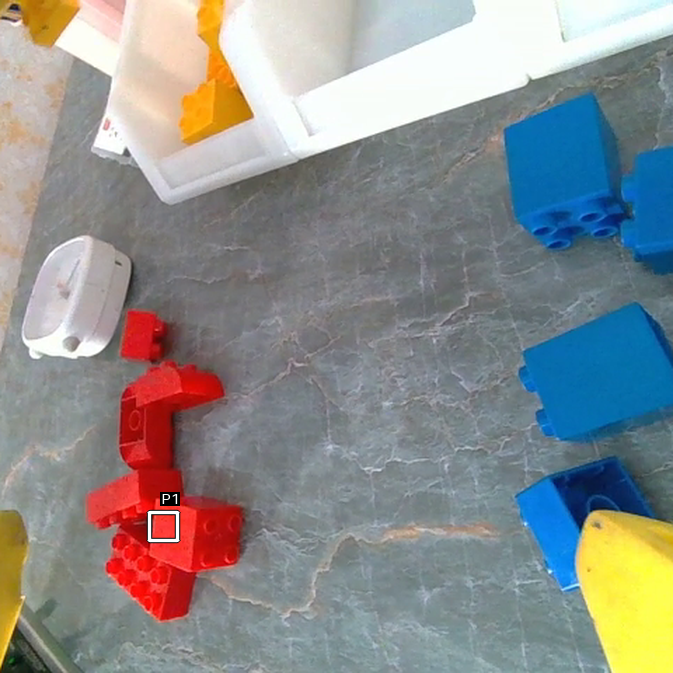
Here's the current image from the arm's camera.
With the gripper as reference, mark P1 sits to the left.
